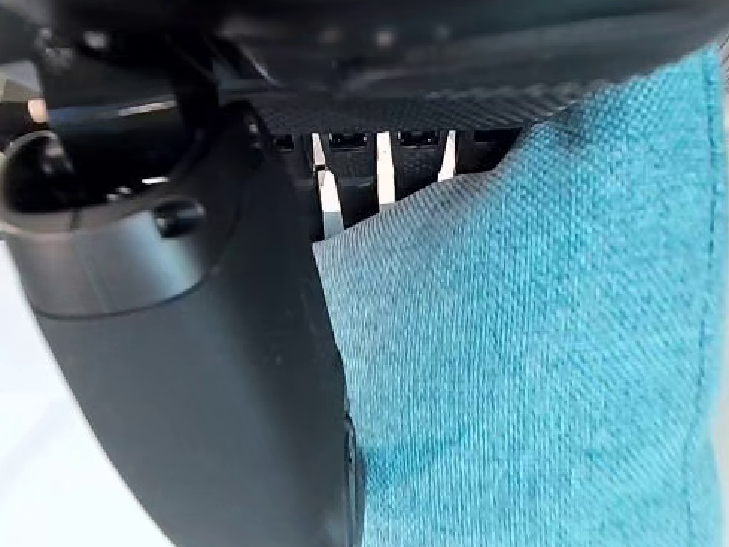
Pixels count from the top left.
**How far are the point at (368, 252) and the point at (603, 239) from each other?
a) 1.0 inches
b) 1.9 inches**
b

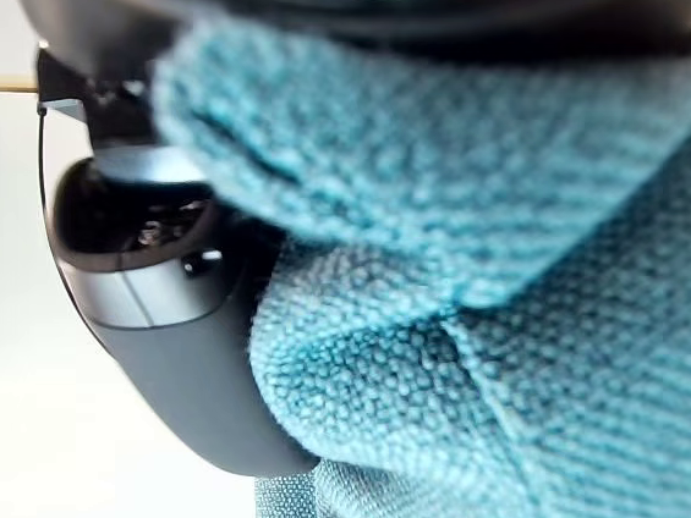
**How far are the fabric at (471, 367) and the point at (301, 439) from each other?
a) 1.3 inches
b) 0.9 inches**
a

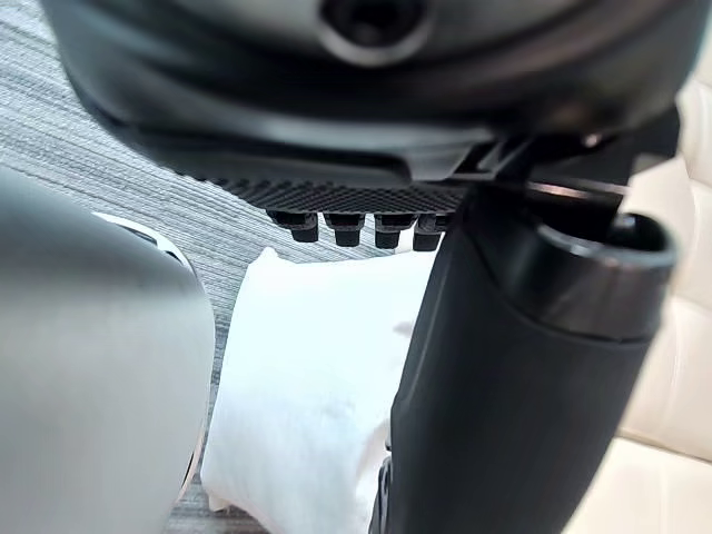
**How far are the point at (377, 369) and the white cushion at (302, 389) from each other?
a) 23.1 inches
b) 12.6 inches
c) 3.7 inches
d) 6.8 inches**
c

